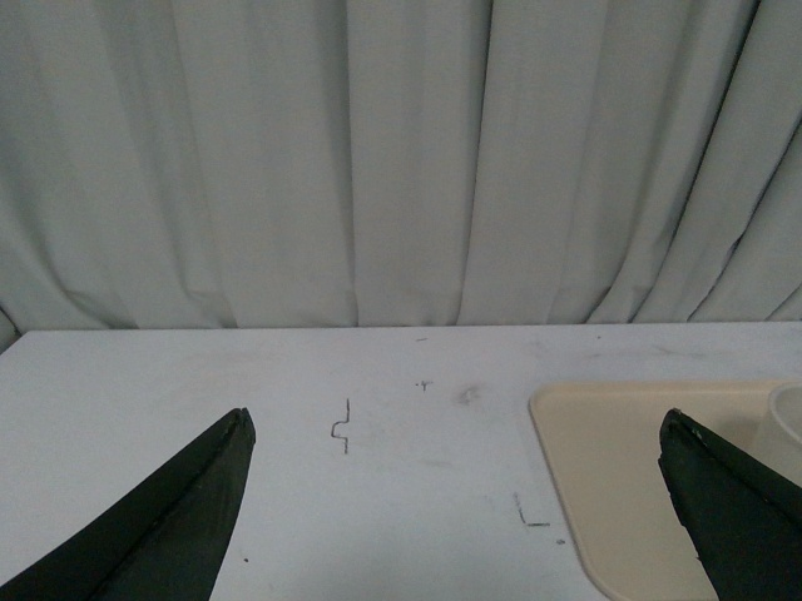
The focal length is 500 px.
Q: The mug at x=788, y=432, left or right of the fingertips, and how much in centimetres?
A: right by 24.7 cm
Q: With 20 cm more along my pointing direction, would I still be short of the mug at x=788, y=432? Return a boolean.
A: false
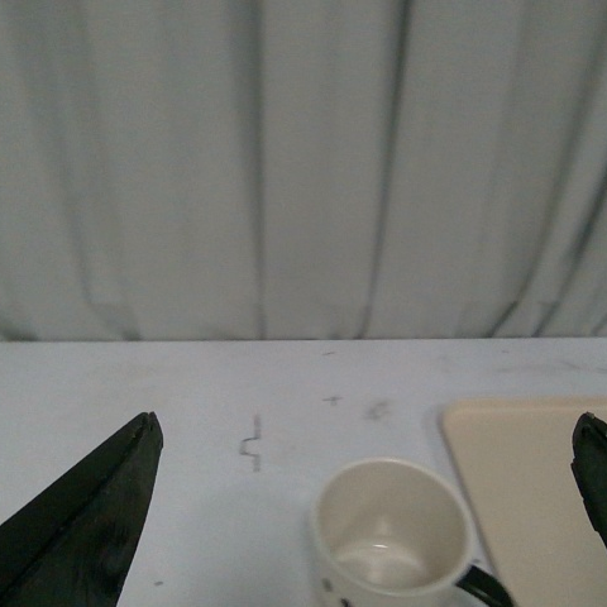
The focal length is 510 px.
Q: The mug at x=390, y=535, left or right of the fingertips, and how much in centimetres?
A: right by 5.2 cm
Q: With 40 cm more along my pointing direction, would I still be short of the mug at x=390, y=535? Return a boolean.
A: false
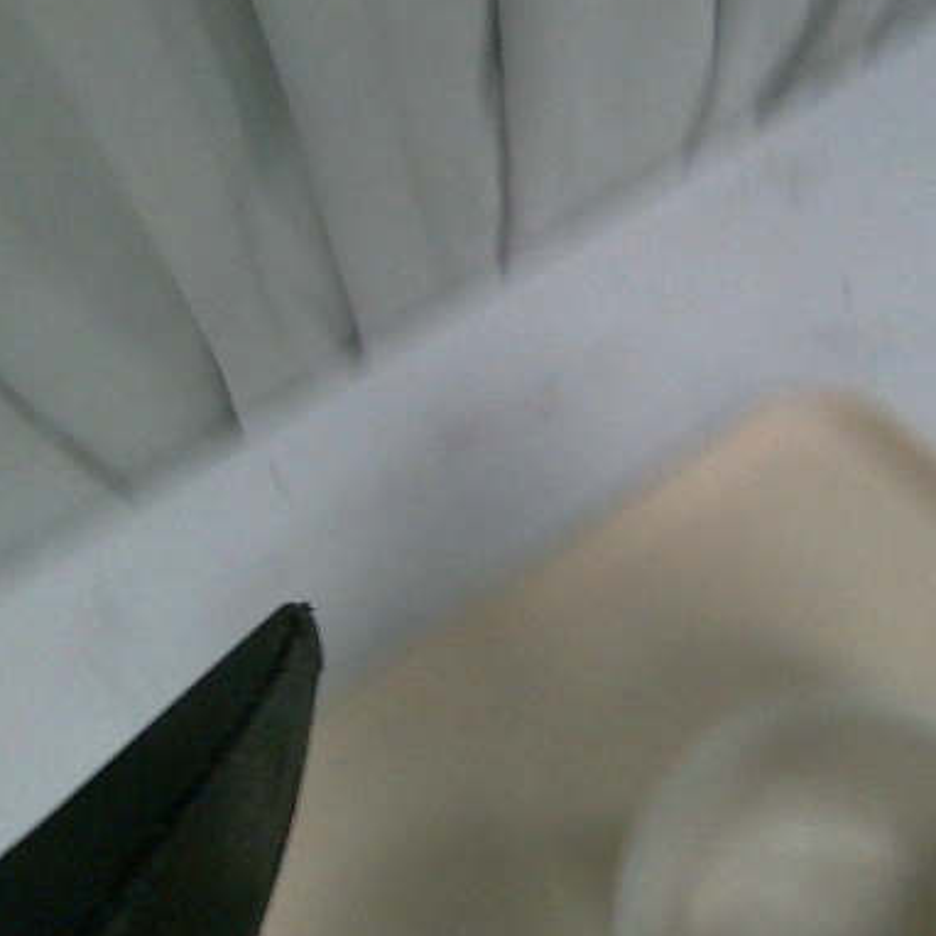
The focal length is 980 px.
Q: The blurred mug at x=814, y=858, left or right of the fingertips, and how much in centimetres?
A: right by 6.2 cm
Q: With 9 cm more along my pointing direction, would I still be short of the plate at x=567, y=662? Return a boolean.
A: true
